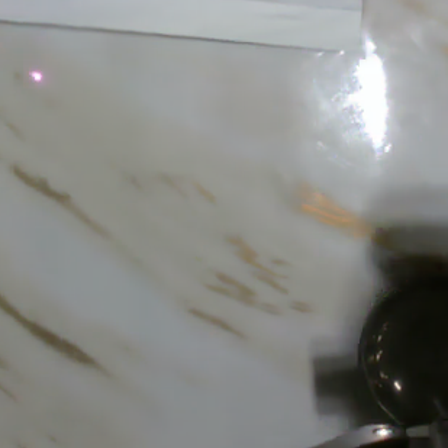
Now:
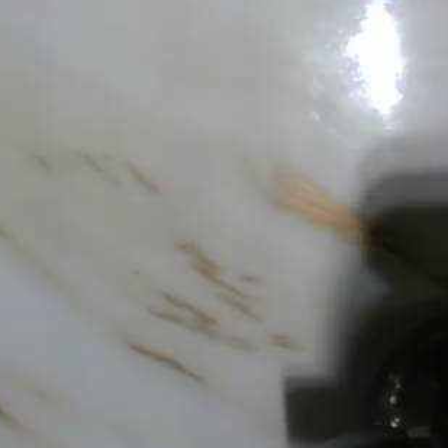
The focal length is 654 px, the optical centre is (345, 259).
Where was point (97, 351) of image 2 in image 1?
[167, 316]
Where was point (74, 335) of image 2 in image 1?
[151, 304]
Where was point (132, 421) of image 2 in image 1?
[192, 367]
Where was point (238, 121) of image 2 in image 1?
[271, 150]
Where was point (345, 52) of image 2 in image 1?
[345, 103]
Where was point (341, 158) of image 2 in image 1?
[343, 176]
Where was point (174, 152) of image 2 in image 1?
[226, 173]
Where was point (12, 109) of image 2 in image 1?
[112, 143]
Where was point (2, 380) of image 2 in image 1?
[97, 338]
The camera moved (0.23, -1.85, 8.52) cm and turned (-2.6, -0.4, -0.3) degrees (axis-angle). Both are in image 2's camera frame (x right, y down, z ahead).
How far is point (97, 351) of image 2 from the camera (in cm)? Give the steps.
In image 1: (167, 316)
Lens distortion: small
Without the rotation = (167, 316) rotated by (2.6, 0.4, 0.3) degrees = (172, 285)
Shift in x = 172 - 97 = 75 px
Pixels from centre = 172 - 345 = -173 px
Depth = (focal length * move right - pixels from centre * move ahead) / shift = (654 * 0.23 - (-173) * 8.52) / 75 = (150.42 - (-1473.96)) / 75 = 1624.38 / 75 = 21.7 cm
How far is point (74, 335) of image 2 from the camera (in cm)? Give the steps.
In image 1: (151, 304)
Lens distortion: small
Without the rotation = (151, 304) rotated by (2.6, 0.4, 0.3) degrees = (156, 273)
Shift in x = 156 - 74 = 82 px
Pixels from centre = 156 - 345 = -189 px
Depth = (focal length * move right - pixels from centre * move ahead) / shift = (654 * 0.23 - (-189) * 8.52) / 82 = (150.42 - (-1610.28)) / 82 = 1760.7 / 82 = 21.5 cm
